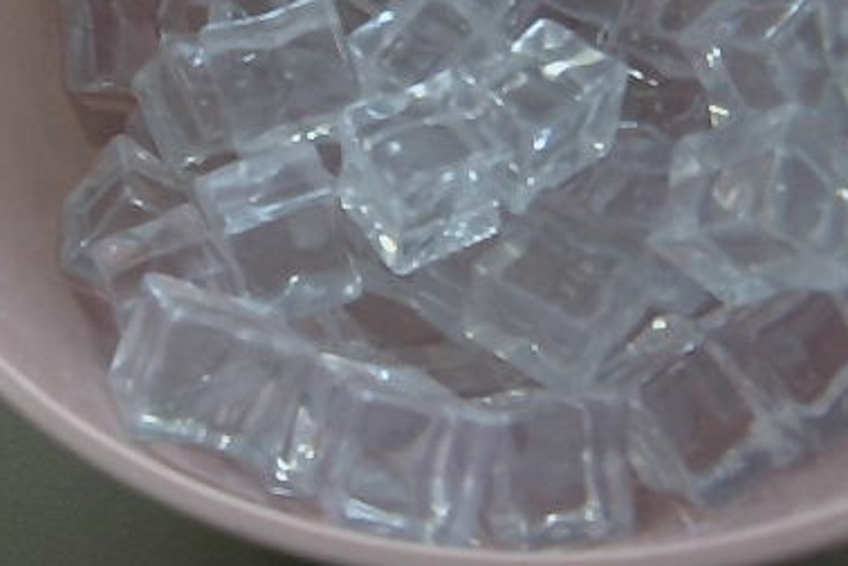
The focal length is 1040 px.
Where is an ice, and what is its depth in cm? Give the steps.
Pixel: (768, 207)
Endpoints: (742, 301), (787, 106)
Size in the image = √((787 - 742)² + (301 - 106)²) = 200 px
Real size ≈ 3.1 cm
Distance from the camera = focal length · real size / size in the image = 1040 · 3.1 / 200 = 16.1 cm
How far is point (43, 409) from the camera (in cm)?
12.1
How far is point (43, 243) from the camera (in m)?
0.190
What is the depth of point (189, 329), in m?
0.150
